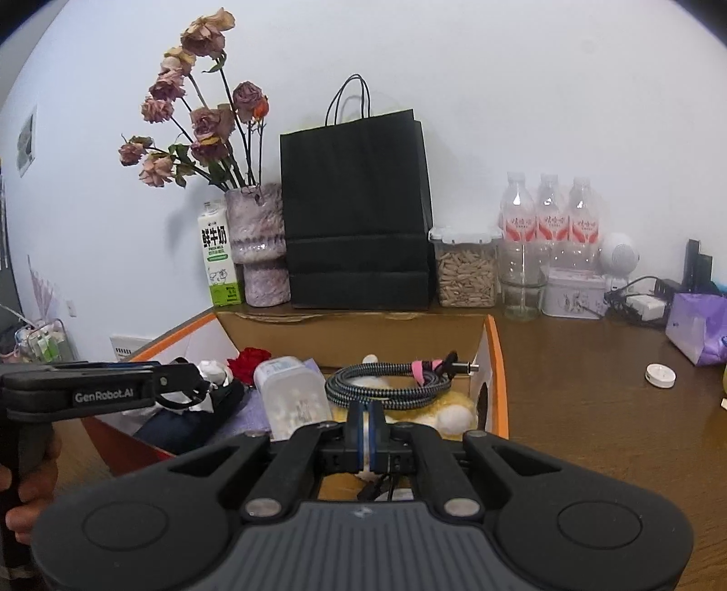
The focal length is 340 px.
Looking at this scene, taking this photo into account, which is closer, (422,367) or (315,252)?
(422,367)

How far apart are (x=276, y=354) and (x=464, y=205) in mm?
434

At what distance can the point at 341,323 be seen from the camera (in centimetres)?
36.1

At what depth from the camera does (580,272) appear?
48.3 cm

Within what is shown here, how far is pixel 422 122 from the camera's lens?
0.546m

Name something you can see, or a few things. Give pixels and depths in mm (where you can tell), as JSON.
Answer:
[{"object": "yellow plush toy", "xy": [445, 409], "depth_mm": 212}, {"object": "braided coil", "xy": [391, 382]}]

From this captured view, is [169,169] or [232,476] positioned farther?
[169,169]

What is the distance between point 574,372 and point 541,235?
0.287 meters

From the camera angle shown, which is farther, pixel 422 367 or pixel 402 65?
pixel 402 65

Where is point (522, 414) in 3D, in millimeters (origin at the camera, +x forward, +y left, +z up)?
(279, -144, -79)

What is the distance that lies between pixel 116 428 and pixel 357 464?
195 millimetres

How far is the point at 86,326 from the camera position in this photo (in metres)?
1.177

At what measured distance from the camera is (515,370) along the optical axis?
35.3 cm

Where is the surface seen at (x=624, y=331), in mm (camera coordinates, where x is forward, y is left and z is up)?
(399, -392, -5)

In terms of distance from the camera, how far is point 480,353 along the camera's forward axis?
0.300 meters

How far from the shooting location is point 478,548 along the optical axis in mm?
44

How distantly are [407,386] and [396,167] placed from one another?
375 mm

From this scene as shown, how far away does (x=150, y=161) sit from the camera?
0.490 m
